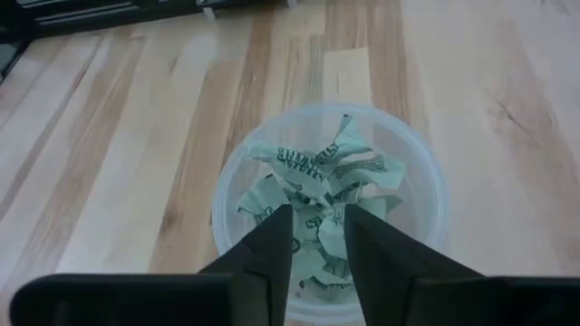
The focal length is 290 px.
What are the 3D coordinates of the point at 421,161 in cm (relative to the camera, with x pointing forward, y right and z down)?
(13.9, 6.2, -0.1)

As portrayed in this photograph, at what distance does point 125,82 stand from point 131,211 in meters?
0.176

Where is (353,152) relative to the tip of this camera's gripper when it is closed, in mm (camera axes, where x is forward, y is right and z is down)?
(37, 21, -24)

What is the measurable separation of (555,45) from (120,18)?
0.500 meters

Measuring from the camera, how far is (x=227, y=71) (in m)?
0.320

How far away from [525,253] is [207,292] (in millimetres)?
217

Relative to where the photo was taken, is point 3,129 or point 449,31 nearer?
point 449,31

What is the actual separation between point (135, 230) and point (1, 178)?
0.637 ft

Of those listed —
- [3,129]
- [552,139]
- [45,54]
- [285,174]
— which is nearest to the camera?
[285,174]

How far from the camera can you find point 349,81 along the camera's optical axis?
0.911 ft

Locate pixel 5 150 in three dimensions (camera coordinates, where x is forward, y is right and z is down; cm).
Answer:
(33.3, -32.6, -1.6)

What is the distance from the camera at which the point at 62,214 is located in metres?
0.272

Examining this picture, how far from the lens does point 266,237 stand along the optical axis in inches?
2.97

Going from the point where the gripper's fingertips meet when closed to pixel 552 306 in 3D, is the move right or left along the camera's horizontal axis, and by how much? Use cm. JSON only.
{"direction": "right", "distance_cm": 2.1}

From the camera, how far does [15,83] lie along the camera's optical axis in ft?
1.305

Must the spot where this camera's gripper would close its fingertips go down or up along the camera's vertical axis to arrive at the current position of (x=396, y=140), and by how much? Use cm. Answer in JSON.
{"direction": "up", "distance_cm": 3.1}

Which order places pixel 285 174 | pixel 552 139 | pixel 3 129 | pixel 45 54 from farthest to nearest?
pixel 45 54
pixel 3 129
pixel 552 139
pixel 285 174

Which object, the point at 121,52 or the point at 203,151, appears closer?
the point at 203,151

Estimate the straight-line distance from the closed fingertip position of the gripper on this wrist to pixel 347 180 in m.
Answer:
0.044

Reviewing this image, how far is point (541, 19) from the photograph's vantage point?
26.6 centimetres

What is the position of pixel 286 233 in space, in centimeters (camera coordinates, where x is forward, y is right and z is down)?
(8.4, -0.1, 2.0)

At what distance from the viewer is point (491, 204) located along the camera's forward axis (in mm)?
198

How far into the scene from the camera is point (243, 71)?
315mm

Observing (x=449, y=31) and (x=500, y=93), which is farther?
(x=449, y=31)

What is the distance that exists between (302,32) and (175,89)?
15.4cm

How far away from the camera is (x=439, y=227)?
0.119 meters

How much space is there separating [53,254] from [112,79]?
0.694 ft
